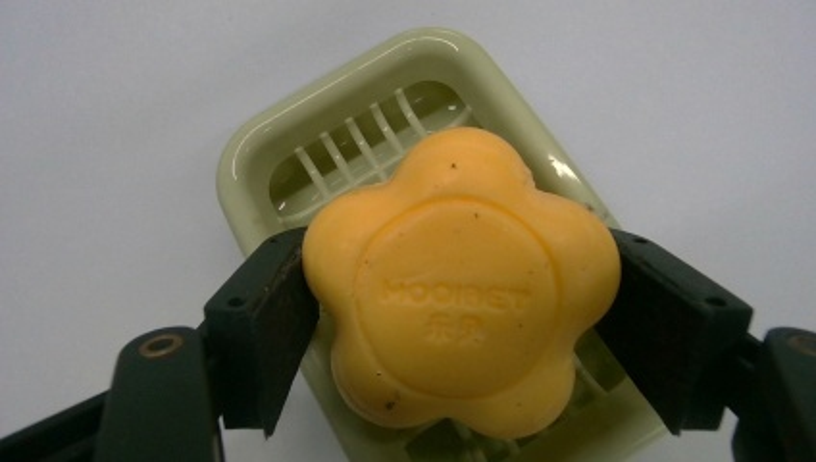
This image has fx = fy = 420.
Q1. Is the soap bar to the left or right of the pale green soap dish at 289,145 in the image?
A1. right

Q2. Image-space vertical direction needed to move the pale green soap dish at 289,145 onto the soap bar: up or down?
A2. down

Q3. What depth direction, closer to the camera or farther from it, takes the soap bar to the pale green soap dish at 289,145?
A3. farther

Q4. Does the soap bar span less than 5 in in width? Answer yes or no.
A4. yes

